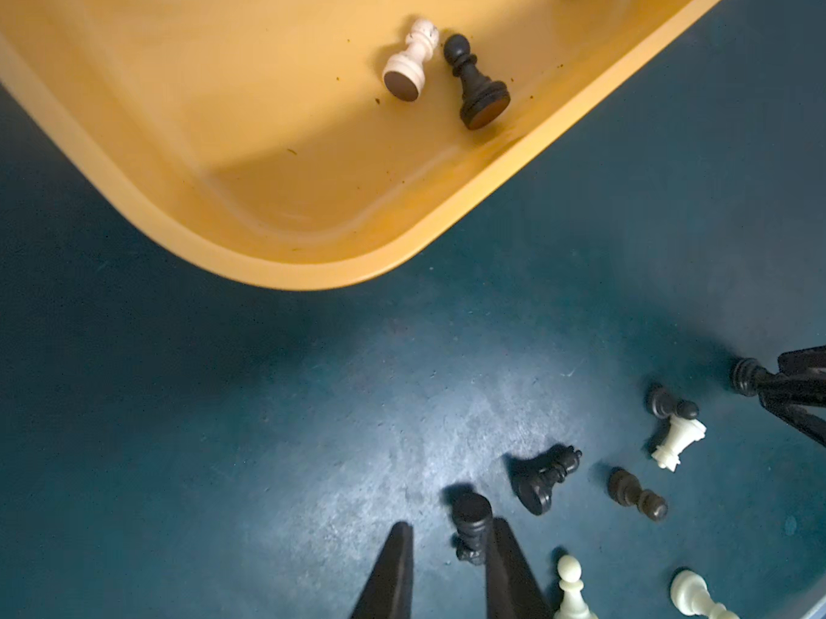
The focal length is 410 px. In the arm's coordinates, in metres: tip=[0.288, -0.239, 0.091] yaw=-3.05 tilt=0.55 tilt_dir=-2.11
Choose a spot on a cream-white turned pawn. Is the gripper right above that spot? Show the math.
Cream-white turned pawn: pixel (402, 76)
Spot straight below the gripper: (383, 445)
Gap right in the image ≈ 0.005 m
Gap up in the image ≈ 0.134 m
Image right, in the arm's axes = (cos(yaw), sin(yaw)) = (cos(-3.05), sin(-3.05)) = (-0.996, -0.091)
Image up, in the arm's axes = (-sin(yaw), cos(yaw)) = (0.091, -0.996)
Move = gap right × image right + gap up × image up = 0.005 × (-0.996, -0.091) + 0.134 × (0.091, -0.996) = (0.007, -0.134) m
Target = tip + move = (0.288, -0.239) + (0.007, -0.134) = (0.295, -0.373) m
Length of the move = √(0.007² + (-0.134)²) = 0.134 m
Lined up (within 0.02 m)? 0.134 ≥ 0.02, so no
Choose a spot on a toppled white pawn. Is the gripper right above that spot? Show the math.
Toppled white pawn: pixel (690, 590)
Spot straight below the gripper: (383, 445)
Gap right in the image ≈ 0.163 m
Gap up in the image ≈ -0.090 m
Image right, in the arm's axes = (cos(yaw), sin(yaw)) = (cos(-3.05), sin(-3.05)) = (-0.996, -0.091)
Image up, in the arm's axes = (-sin(yaw), cos(yaw)) = (0.091, -0.996)
Move = gap right × image right + gap up × image up = 0.163 × (-0.996, -0.091) + (-0.090) × (0.091, -0.996) = (-0.171, 0.075) m
Target = tip + move = (0.288, -0.239) + (-0.171, 0.075) = (0.117, -0.164) m
Length of the move = √((-0.171)² + 0.075²) = 0.187 m
Lined up (within 0.02 m)? 0.187 ≥ 0.02, so no
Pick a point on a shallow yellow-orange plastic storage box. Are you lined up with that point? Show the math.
Shallow yellow-orange plastic storage box: pixel (200, 84)
Spot straight below the gripper: (383, 445)
Gap right in the image ≈ -0.063 m
Gap up in the image ≈ 0.125 m
Image right, in the arm's axes = (cos(yaw), sin(yaw)) = (cos(-3.05), sin(-3.05)) = (-0.996, -0.091)
Image up, in the arm's axes = (-sin(yaw), cos(yaw)) = (0.091, -0.996)
Move = gap right × image right + gap up × image up = -0.063 × (-0.996, -0.091) + 0.125 × (0.091, -0.996) = (0.074, -0.119) m
Target = tip + move = (0.288, -0.239) + (0.074, -0.119) = (0.362, -0.358) m
Length of the move = √(0.074² + (-0.119)²) = 0.140 m
Lined up (within 0.02 m)? 0.140 ≥ 0.02, so no
